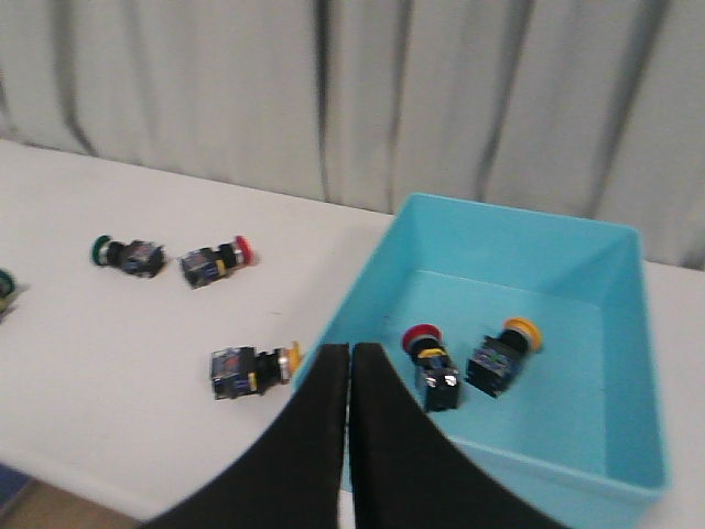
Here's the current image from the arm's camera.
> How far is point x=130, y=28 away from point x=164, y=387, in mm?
515 mm
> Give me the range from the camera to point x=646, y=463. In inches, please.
13.7 in
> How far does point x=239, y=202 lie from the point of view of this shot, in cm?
81.0 cm
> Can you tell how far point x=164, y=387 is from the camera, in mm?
511 mm
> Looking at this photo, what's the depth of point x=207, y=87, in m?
0.770 m
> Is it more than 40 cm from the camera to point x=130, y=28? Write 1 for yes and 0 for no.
1
